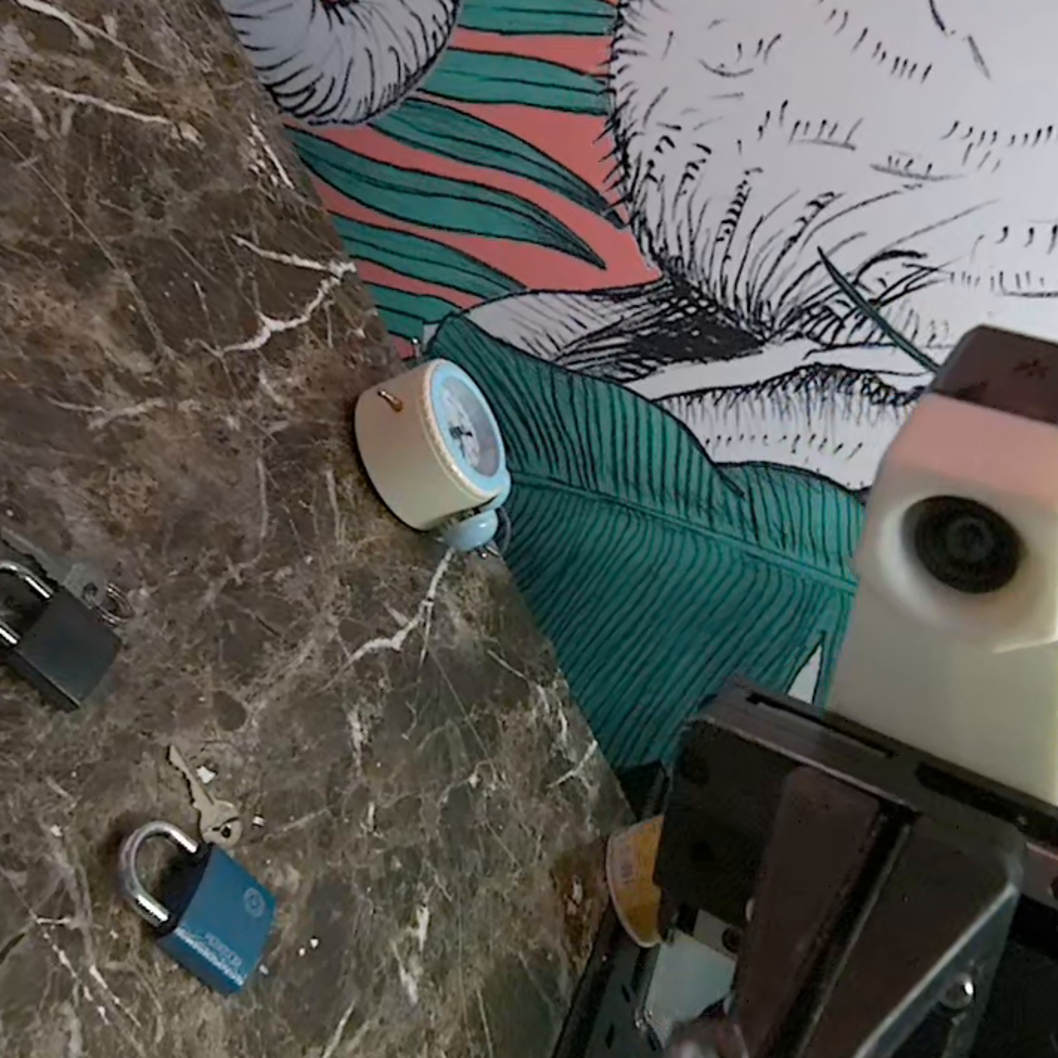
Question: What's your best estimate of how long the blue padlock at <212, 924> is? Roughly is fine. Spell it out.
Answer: Sixty-two millimetres.

